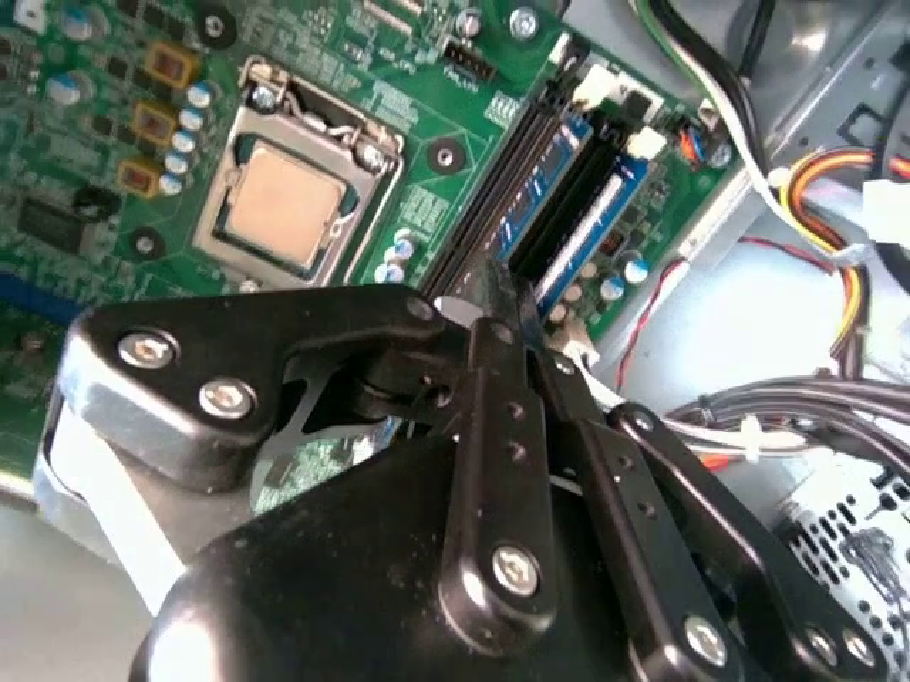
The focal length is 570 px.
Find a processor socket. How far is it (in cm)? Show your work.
Location: (307, 174)
Edge pixels: (249, 278), (334, 98)
Size in pixels = √((334 − 249)² + (278 − 98)²) = 199 px
Physical size ≈ 6.6 cm
Depth = focal length × physical size ÷ size in pixels = 570 × 6.6 ÷ 199 = 18.9 cm
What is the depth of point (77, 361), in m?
0.07
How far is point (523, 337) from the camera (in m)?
0.14
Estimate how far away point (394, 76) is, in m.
0.16
